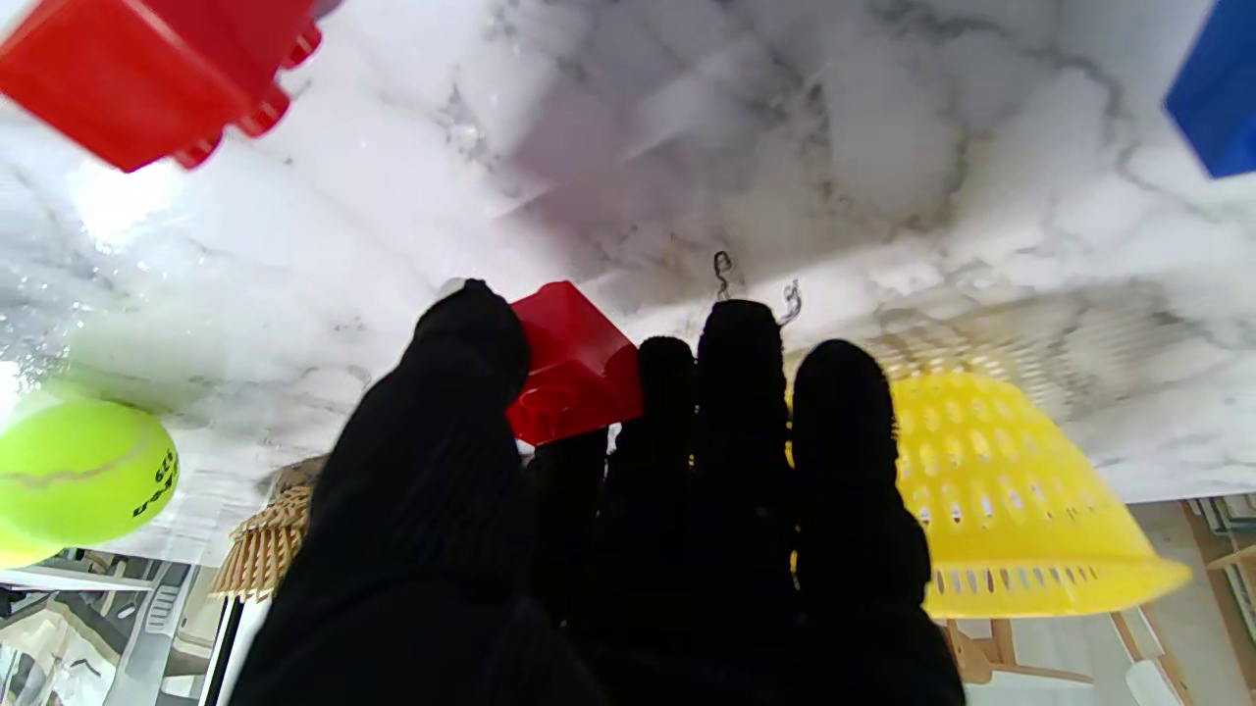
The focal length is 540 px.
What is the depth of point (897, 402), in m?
0.17
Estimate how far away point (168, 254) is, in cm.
14.7
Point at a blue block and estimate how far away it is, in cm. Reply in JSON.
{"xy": [1210, 104], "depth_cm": 8.5}
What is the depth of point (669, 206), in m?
0.12
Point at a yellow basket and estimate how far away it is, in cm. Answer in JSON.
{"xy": [1040, 547], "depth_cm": 12.5}
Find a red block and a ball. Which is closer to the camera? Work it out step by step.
Red block: at (582, 390), depth ~ 11.7 cm
Ball: at (89, 459), depth ~ 21.8 cm
Comparison: 11.7 < 21.8
Closer to the camera: red block
